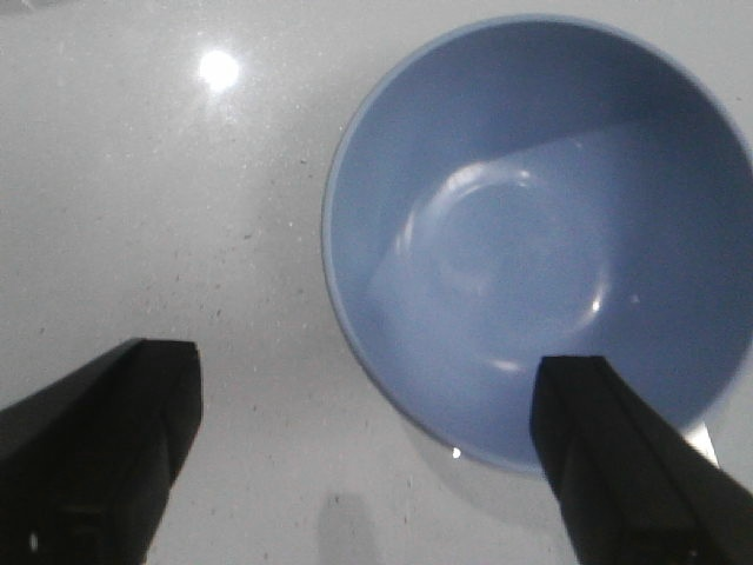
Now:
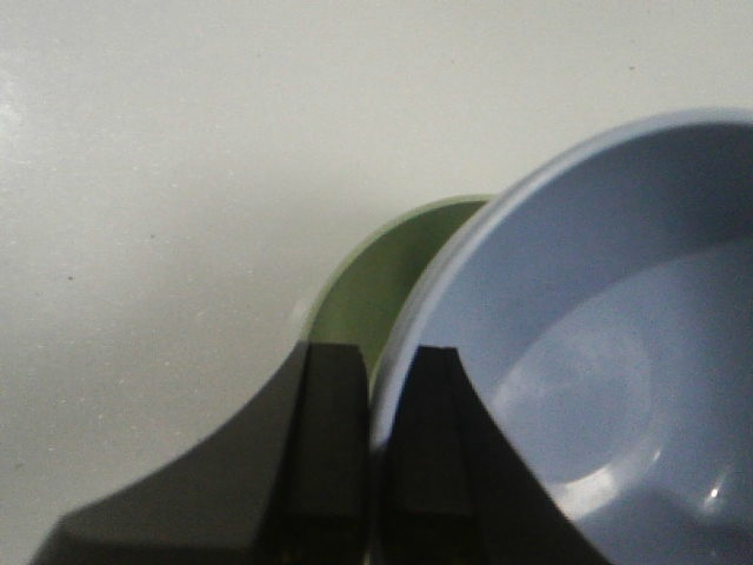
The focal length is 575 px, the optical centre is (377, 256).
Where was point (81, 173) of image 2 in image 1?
[692, 36]
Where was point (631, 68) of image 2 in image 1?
out of view
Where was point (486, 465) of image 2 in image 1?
on the gripper
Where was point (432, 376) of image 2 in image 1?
on the gripper
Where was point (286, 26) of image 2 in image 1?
out of view
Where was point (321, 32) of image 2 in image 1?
out of view
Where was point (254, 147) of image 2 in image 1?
out of view
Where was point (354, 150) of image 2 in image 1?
out of view
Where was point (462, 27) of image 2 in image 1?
out of view
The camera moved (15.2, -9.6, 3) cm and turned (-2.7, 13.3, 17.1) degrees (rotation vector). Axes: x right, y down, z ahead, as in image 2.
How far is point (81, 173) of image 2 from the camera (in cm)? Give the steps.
Match in image 1: (692, 36)
Lens distortion: small
Corrected for the turn = (692, 36) rotated by (2.7, -13.3, -17.1) degrees = (467, -36)
Disparity in x = 467 − 81 = 386 px
Pixels from centre = 467 − 377 = 90 px
Depth = (focal length × move right − pixels from centre × move ahead) / disparity = (575 × 15.2 − 90 × 3) / 386 = (8740 − 270) / 386 = 8470 / 386 = 21.9 cm
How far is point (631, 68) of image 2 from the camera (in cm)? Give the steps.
Match in image 1: out of view, so can't triangulate
Depth ≈ 27.7 cm
